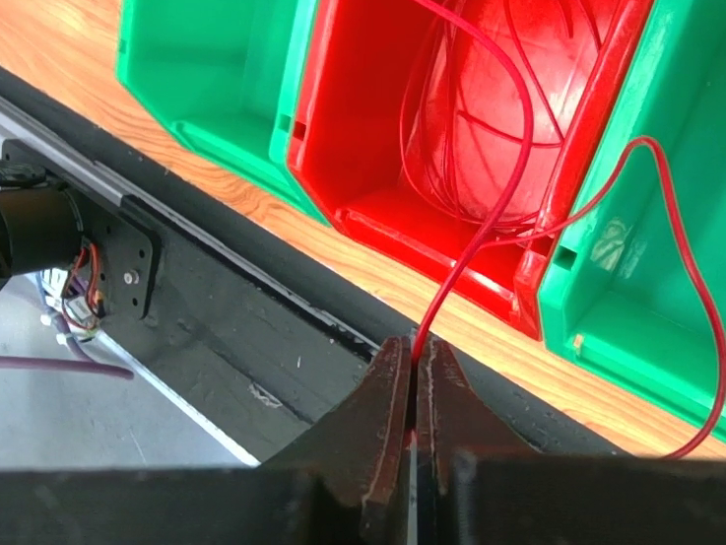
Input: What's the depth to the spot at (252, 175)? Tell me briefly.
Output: About 35.1 cm.
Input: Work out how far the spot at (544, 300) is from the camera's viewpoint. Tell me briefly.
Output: It's roughly 21.5 cm from the lens.
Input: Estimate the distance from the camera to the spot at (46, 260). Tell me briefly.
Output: Depth: 48.4 cm.
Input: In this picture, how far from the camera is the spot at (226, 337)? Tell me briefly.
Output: That's 44.1 cm.
